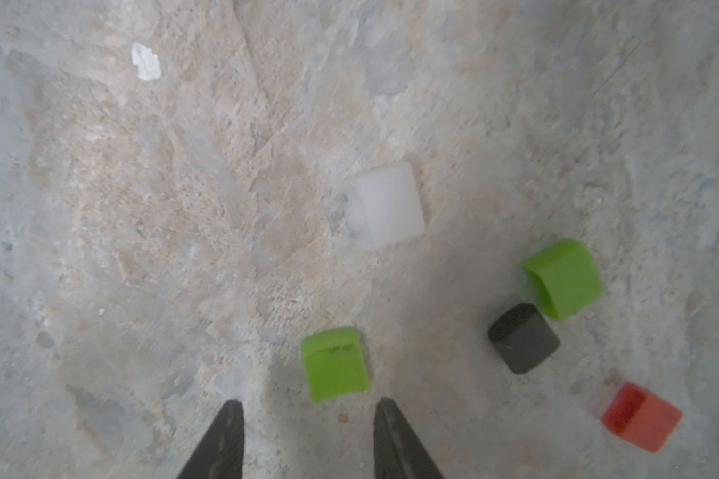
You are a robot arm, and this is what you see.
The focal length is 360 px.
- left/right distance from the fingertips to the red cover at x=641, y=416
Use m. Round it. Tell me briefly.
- Maybe 0.11 meters to the right.
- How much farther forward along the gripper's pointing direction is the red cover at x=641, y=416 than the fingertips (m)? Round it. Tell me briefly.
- 0.02 meters along the approach axis.
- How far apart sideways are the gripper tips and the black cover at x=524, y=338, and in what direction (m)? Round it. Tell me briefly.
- That's 0.07 meters to the right.
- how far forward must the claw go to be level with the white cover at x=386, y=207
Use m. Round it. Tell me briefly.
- Approximately 0.03 meters.
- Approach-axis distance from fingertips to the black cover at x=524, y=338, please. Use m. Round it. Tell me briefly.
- The black cover at x=524, y=338: 0.02 meters.
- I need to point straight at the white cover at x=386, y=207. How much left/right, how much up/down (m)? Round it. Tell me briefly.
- Translate 0.02 meters to the right and 0.04 meters up.
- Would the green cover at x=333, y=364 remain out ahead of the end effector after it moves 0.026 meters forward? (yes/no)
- No.
